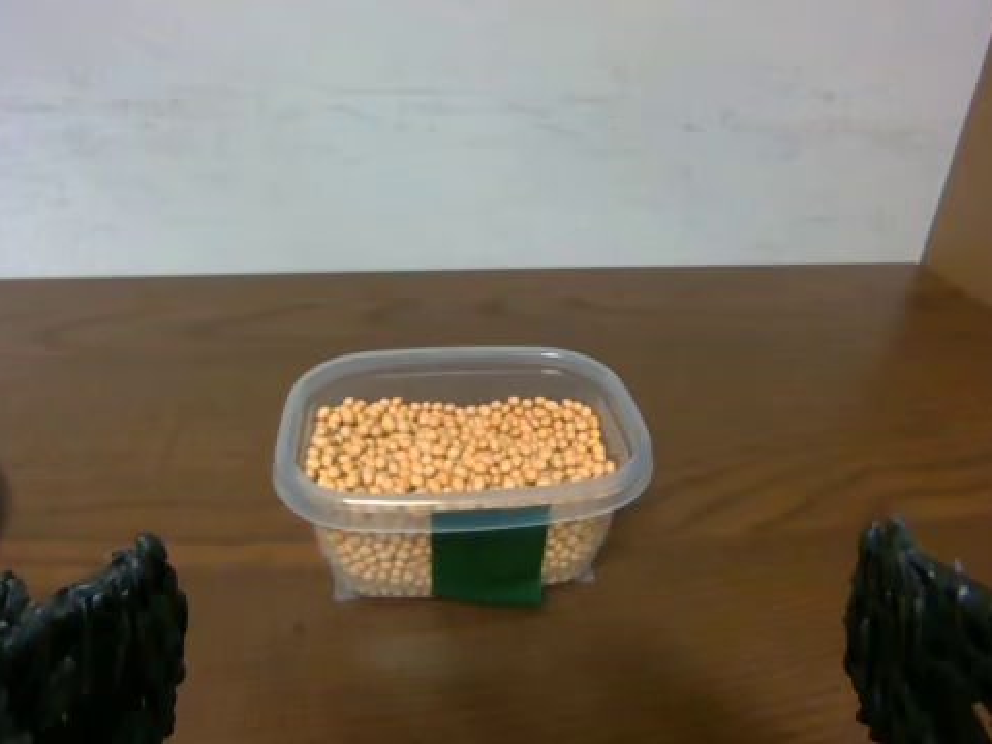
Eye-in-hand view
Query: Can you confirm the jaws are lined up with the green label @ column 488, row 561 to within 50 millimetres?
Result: no
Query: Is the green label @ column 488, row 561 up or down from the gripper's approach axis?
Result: down
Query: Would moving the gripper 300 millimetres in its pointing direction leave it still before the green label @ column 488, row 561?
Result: no
